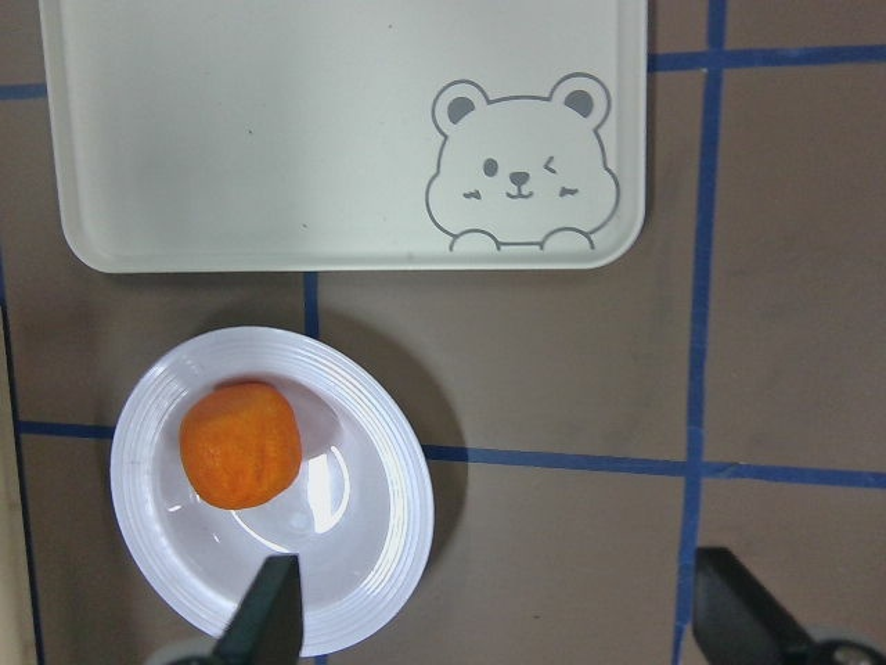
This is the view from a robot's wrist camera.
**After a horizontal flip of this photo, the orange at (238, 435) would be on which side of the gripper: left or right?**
right

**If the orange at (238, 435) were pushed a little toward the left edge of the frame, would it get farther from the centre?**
yes

